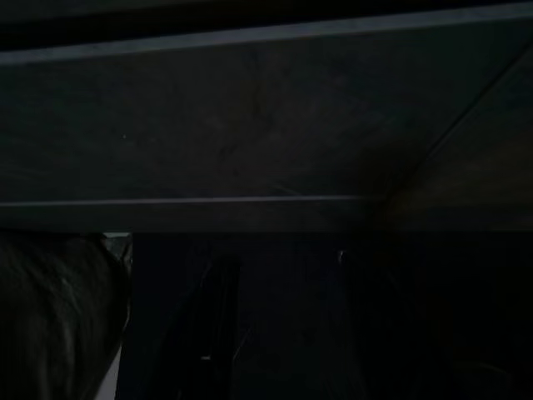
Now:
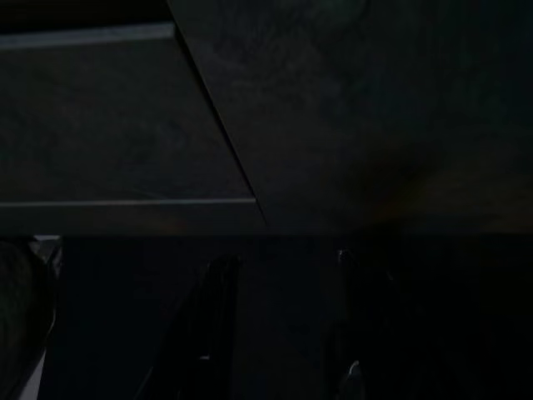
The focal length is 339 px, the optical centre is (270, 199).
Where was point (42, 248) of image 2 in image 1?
[114, 245]
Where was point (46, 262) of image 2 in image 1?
[118, 258]
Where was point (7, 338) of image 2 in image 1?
[94, 333]
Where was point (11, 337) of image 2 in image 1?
[97, 333]
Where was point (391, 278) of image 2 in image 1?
on the gripper
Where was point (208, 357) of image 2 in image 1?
on the gripper
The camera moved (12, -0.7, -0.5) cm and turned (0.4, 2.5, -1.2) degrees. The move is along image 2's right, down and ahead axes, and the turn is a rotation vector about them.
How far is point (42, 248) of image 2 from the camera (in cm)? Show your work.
Same point in image 1: (114, 245)
Lens distortion: small
With the camera's turn undone = (114, 245) rotated by (-0.4, -2.5, 1.2) degrees = (95, 245)
Disparity in x = 95 - 42 = 53 px
Pixels from centre = 95 - 270 = -175 px
Depth = (focal length · move right - pixels from centre · move ahead) / disparity = (339 · 12 - (-175) · (-0.5)) / 53 = (4068 - 87.5) / 53 = 3980.5 / 53 = 75.1 cm
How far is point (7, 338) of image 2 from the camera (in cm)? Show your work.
Same point in image 1: (94, 333)
Lens distortion: small
With the camera's turn undone = (94, 333) rotated by (-0.4, -2.5, 1.2) degrees = (71, 335)
Disparity in x = 71 - 7 = 64 px
Pixels from centre = 71 - 270 = -199 px
Depth = (focal length · move right - pixels from centre · move ahead) / disparity = (339 · 12 - (-199) · (-0.5)) / 64 = (4068 - 99.5) / 64 = 3968.5 / 64 = 62.0 cm
